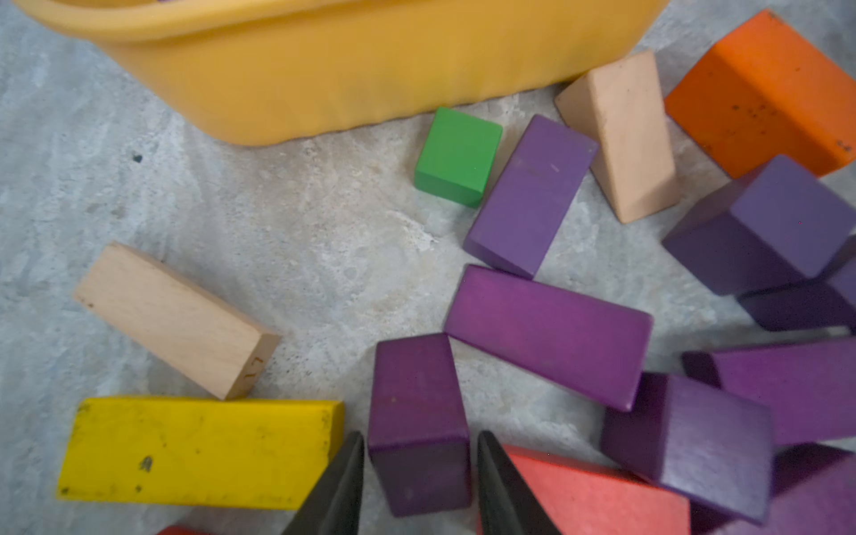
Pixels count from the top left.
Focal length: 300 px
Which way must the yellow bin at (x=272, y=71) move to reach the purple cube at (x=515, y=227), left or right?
right
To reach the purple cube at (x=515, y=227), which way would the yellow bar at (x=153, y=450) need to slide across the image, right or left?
right
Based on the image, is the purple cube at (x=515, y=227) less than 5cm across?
yes
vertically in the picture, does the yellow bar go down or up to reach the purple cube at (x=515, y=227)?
up
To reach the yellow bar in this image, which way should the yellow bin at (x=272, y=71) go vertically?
down
